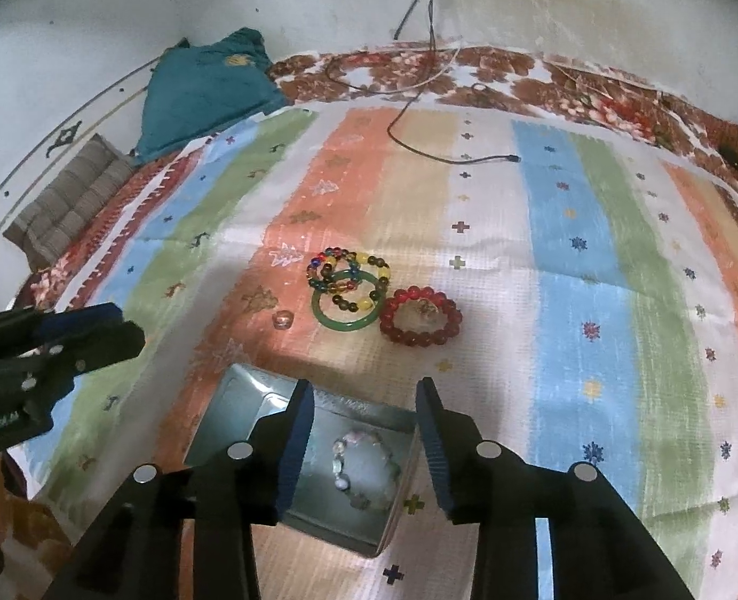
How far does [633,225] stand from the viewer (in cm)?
32.7

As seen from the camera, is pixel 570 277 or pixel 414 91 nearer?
pixel 570 277

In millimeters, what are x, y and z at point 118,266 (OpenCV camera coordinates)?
(-402, -58, 414)

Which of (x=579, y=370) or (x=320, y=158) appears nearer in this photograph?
(x=579, y=370)

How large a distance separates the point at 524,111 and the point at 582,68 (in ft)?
1.123

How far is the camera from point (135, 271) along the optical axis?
1.302 ft

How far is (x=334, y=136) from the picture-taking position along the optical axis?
0.518 meters

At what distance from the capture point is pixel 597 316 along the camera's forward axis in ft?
0.857

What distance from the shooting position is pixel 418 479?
212mm

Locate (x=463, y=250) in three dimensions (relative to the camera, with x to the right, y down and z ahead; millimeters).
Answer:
(99, -53, 331)

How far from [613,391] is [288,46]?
3.860 ft

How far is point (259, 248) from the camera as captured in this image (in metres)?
0.374

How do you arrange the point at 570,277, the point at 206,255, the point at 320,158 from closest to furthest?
the point at 570,277
the point at 206,255
the point at 320,158

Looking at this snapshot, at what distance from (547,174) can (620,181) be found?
0.488ft

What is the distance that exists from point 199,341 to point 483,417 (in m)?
0.275

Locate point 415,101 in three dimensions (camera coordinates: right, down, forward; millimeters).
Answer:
(96, -411, 583)

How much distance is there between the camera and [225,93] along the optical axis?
642mm

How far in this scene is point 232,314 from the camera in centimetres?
31.9

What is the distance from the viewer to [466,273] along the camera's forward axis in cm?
31.4

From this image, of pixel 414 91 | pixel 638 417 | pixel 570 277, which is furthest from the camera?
pixel 414 91

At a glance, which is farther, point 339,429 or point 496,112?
point 496,112

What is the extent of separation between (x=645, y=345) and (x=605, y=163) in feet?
1.171

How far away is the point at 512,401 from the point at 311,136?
52.6 centimetres
